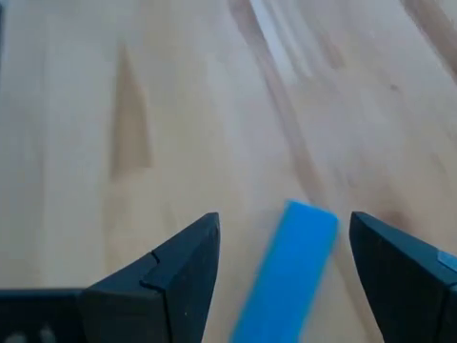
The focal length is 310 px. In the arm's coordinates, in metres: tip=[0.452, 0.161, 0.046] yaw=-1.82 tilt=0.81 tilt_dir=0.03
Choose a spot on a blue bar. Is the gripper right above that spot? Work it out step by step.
Blue bar: pixel (291, 262)
Spot straight below the gripper: (302, 243)
Gap right in the image ~ -0.005 m
Gap up in the image ~ -0.009 m
Image right, in the arm's axes = (cos(yaw), sin(yaw)) = (cos(-1.82), sin(-1.82)) = (-0.247, -0.969)
Image up, in the arm's axes = (-sin(yaw), cos(yaw)) = (0.969, -0.247)
Move = gap right * image right + gap up * image up = -0.005 * (-0.247, -0.969) + (-0.009) * (0.969, -0.247) = (-0.007, 0.007) m
Goal = tip + move = (0.452, 0.161) + (-0.007, 0.007) = (0.445, 0.168) m
Length of the move = sqrt((-0.007)**2 + 0.007**2) = 0.010 m
Lined up (within 0.02 m)? 0.010 < 0.02, so yes
